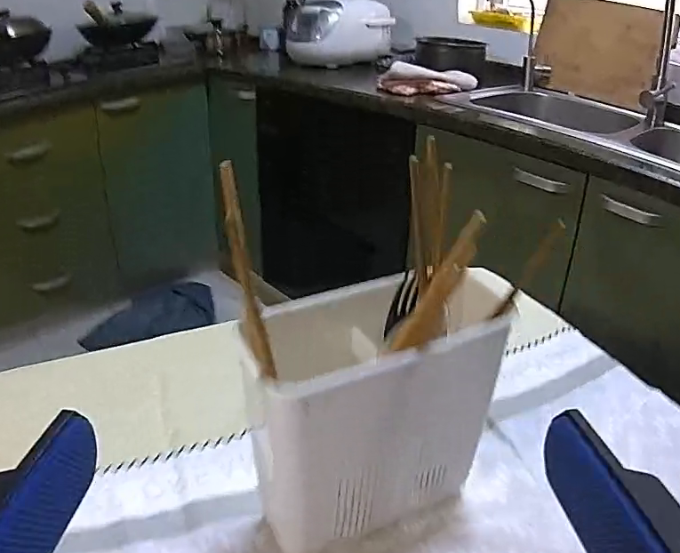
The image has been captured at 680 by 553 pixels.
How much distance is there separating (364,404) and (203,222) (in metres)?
1.79

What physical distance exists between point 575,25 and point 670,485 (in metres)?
1.32

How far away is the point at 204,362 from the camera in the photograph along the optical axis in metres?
0.49

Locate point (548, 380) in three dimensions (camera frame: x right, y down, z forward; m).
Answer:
(0.191, 0.095, 0.471)

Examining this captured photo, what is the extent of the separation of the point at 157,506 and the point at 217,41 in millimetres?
1887

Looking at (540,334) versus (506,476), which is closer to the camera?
(506,476)

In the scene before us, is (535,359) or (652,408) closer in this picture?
(652,408)

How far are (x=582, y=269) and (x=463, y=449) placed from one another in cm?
73.4

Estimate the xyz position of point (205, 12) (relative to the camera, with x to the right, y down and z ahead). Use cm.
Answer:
(-57.8, -115.3, 214.2)

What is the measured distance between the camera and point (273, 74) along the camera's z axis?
1467mm

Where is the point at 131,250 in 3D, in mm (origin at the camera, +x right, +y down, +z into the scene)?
(-714, -88, 1781)

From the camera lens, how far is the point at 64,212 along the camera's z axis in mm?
1554

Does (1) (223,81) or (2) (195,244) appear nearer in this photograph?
(1) (223,81)

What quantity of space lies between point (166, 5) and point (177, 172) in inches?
32.59

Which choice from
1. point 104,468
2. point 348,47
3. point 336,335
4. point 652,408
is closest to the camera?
point 336,335

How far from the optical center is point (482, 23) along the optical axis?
151.7cm

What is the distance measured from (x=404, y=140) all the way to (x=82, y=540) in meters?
1.04

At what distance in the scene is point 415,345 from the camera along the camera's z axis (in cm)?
25.6

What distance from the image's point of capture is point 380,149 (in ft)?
4.08

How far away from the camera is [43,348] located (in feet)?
5.28

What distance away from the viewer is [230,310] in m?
1.87

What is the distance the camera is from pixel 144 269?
1857 mm

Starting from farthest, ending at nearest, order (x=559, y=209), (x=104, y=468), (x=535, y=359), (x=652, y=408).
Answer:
(x=559, y=209) > (x=535, y=359) > (x=652, y=408) > (x=104, y=468)
